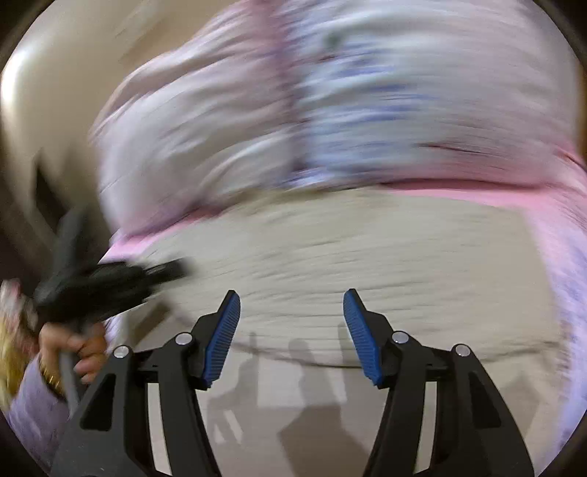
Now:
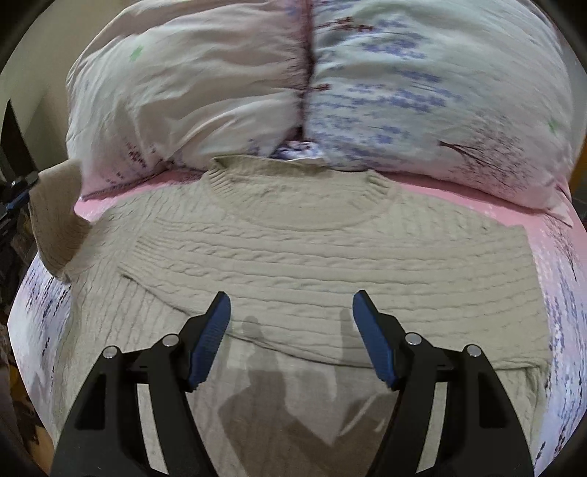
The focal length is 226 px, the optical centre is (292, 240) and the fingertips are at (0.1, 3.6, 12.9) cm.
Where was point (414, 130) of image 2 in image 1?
[400, 139]
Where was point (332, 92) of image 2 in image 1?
[321, 121]
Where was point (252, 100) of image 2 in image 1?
[257, 141]
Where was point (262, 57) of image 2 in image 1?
[259, 101]
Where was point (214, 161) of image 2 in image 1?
[233, 199]
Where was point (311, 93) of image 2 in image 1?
[305, 125]
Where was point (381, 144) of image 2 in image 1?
[374, 158]
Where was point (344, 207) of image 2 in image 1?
[345, 220]
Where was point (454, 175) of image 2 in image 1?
[449, 172]
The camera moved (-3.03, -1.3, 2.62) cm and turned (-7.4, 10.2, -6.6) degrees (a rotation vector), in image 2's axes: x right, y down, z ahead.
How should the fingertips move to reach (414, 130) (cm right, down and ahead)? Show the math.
Same point in image 1: (400, 139)
Lens distortion: too large to triangulate
Depth by eye ≈ 18.0 cm
Right of the camera ≈ 11.9 cm
Down from the camera ≈ -10.8 cm
Offset = (right, down, depth) − fingertips = (11.9, -10.8, 18.0) − (0.1, 3.6, 12.9) = (11.8, -14.4, 5.1) cm
Between the fingers? no
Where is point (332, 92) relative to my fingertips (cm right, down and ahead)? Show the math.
Same point in image 1: (321, 121)
Lens distortion: noticeable, but triangulation still works here
Corrected for the turn = (321, 121) rotated by (7.4, -10.2, 6.6) degrees = (297, 85)
Parallax in x = 297 − 332 = -35 px
Pixels from centre = 297 − 292 = 5 px
Depth = (focal length × move right − pixels from centre × move ahead) ÷ parallax = (226 × (-3.03) − 5 × 2.62) ÷ (-35) = (-684.78 − 13.1) ÷ (-35) = -697.88 ÷ (-35) = 19.9 cm
Right of the camera ≈ 4.2 cm
Down from the camera ≈ -15.6 cm
Offset = (right, down, depth) − fingertips = (4.2, -15.6, 19.9) − (0.1, 3.6, 12.9) = (4.1, -19.2, 7.0) cm
Between the fingers? no
